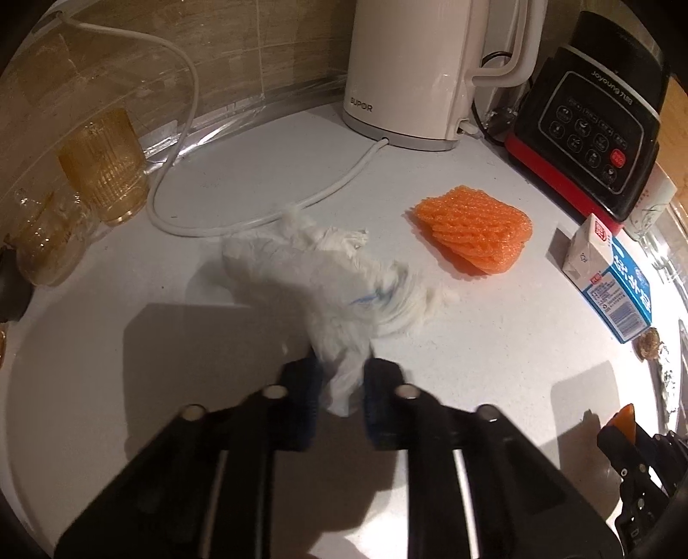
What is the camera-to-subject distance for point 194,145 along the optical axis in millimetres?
231

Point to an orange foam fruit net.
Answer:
[473,230]

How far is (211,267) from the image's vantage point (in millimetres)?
153

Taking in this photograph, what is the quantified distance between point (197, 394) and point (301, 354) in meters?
0.059

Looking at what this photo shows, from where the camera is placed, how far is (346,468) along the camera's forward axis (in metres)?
0.097

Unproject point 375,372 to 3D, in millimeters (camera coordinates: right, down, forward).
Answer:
(13, 34, 95)

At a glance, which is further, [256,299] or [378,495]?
[256,299]

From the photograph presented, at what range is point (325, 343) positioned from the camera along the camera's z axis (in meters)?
0.112

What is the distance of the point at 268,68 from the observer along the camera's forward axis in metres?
0.231

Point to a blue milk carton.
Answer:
[611,280]

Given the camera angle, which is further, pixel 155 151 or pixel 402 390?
pixel 155 151

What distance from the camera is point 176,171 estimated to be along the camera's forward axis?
0.213m

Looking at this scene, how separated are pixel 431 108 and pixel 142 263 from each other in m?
0.281

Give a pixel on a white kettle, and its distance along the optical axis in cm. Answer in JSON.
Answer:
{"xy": [413, 69], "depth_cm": 17.4}

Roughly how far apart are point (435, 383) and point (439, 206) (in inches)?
4.31

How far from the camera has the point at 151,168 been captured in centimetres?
20.3

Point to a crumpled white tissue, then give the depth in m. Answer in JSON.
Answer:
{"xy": [327, 275], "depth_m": 0.131}

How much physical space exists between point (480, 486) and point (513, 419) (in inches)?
3.41

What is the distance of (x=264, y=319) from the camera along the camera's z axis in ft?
0.448

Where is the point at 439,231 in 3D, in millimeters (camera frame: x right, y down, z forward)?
(63, -31, 157)

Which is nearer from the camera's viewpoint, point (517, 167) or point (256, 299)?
point (256, 299)
